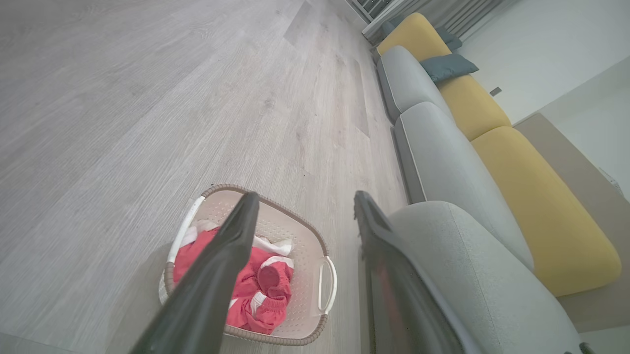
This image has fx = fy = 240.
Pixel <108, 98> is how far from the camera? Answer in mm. About 548 mm.
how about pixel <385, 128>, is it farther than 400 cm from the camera No.
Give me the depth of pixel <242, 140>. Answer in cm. About 76 cm.
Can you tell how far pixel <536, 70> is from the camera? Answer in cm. About 224 cm.
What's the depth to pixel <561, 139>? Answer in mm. About 1755 mm.
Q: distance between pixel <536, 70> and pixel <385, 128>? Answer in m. About 1.83 m.
